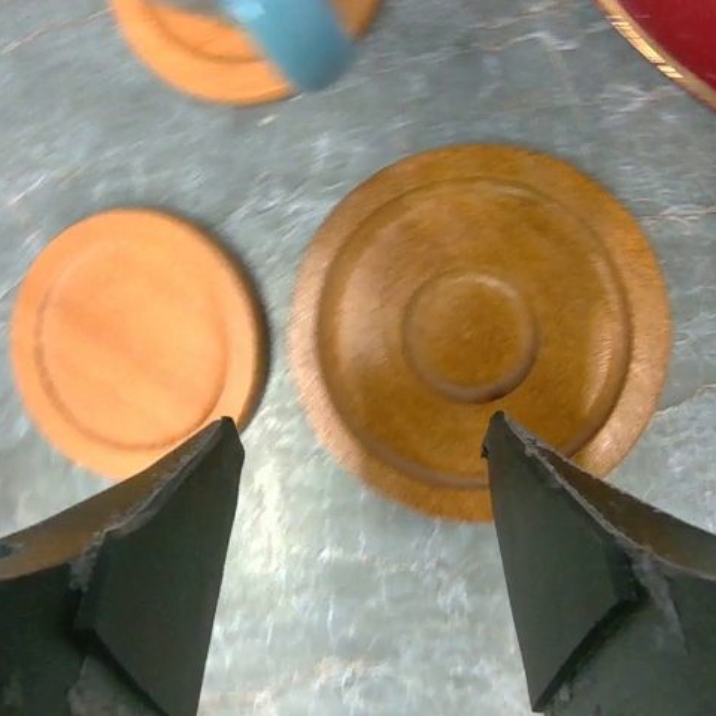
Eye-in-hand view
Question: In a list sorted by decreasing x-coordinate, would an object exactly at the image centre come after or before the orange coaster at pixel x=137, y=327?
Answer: before

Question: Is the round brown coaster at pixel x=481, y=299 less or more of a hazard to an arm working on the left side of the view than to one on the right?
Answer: less

